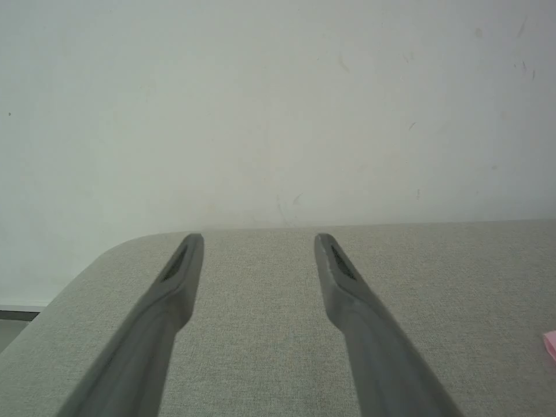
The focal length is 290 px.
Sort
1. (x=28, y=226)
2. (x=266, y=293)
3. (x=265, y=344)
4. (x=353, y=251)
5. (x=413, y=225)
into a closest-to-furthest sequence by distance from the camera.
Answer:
(x=265, y=344)
(x=266, y=293)
(x=353, y=251)
(x=413, y=225)
(x=28, y=226)

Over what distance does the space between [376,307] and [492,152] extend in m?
0.567

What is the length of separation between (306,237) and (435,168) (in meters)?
0.292

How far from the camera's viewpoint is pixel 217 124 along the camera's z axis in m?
0.514

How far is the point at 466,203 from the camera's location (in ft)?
1.791

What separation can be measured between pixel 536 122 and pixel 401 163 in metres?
0.224

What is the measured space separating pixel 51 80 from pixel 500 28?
75.9 centimetres

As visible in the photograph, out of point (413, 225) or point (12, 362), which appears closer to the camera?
point (12, 362)

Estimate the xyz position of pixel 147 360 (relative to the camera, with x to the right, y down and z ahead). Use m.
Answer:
(-0.029, 0.034, 0.062)

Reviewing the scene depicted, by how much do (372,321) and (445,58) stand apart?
51.0 cm

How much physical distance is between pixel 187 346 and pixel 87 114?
1.626ft

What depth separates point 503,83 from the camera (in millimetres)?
445

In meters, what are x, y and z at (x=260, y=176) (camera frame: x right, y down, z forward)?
(-0.035, -0.061, 0.557)

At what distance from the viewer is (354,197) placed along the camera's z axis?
1.840 feet

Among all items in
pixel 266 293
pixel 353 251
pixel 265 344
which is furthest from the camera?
pixel 353 251

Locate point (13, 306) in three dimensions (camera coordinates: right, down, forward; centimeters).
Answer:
(-81.0, 30.2, 82.2)

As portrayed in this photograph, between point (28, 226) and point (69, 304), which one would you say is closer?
point (69, 304)

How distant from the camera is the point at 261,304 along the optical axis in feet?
0.934

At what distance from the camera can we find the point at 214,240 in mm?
432

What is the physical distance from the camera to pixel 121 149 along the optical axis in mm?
552

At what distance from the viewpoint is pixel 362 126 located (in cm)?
49.6

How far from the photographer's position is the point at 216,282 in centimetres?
32.7

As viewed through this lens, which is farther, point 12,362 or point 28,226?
point 28,226
